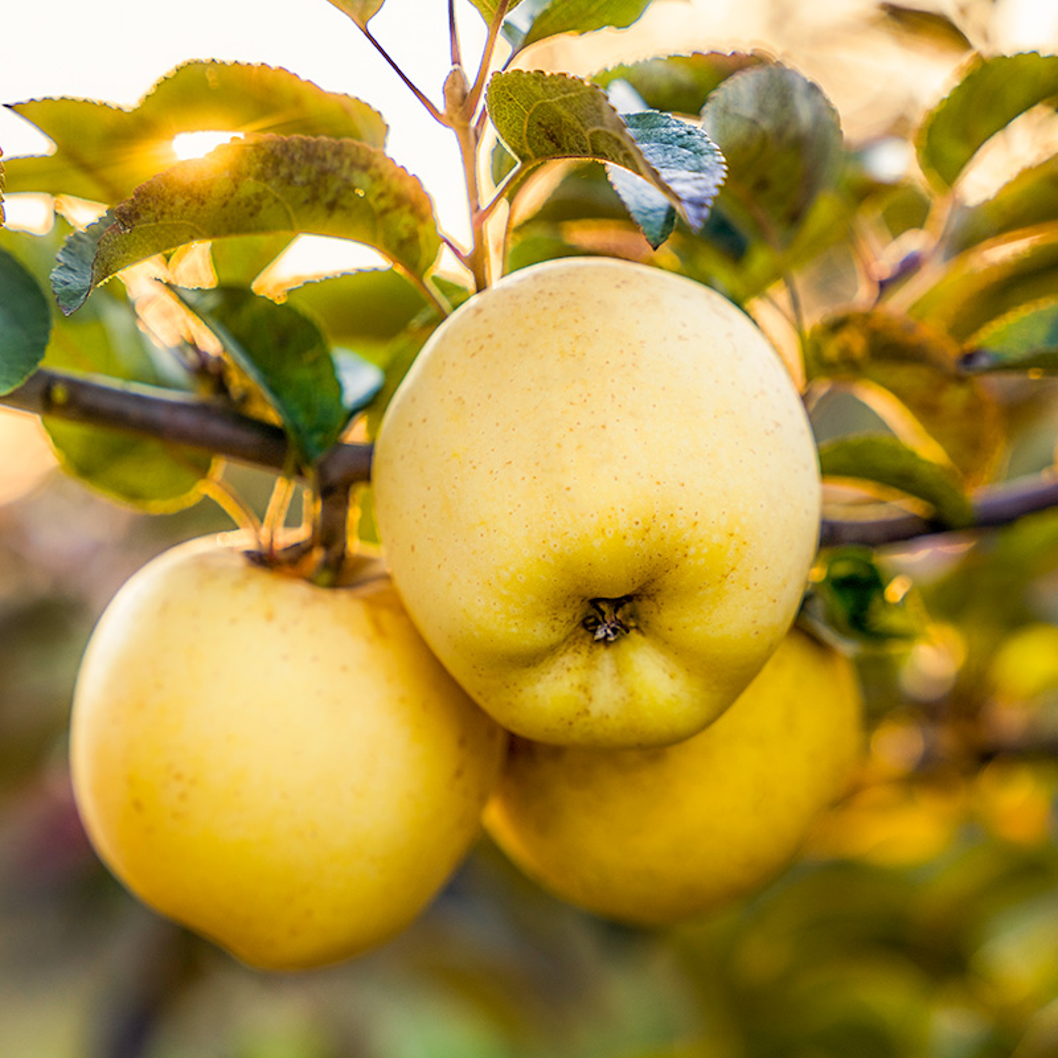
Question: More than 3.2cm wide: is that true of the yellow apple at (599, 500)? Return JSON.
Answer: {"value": true}

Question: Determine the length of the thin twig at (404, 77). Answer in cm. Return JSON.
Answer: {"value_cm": 2.2}

